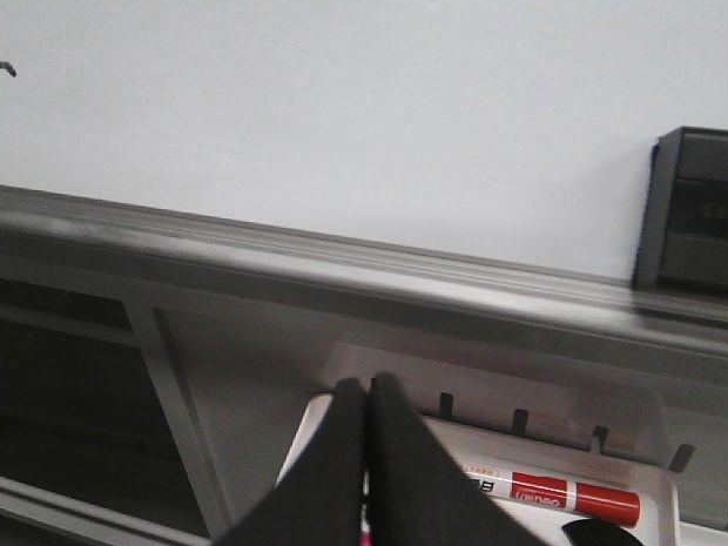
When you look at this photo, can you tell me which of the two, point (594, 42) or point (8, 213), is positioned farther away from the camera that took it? point (8, 213)
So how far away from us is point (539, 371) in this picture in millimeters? 261
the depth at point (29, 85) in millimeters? 275
